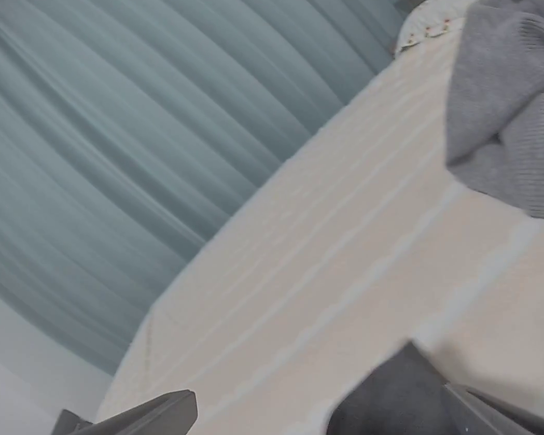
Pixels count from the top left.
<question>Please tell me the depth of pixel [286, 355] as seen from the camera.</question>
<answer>roughly 8.4 inches</answer>
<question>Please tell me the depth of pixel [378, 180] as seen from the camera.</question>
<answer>roughly 12.3 inches</answer>
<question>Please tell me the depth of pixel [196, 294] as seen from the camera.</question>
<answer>roughly 25.5 inches</answer>
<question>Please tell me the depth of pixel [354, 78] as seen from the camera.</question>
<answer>roughly 45.7 inches</answer>
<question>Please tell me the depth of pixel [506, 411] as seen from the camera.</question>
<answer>roughly 1.8 inches</answer>
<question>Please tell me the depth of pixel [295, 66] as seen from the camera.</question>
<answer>roughly 45.3 inches</answer>
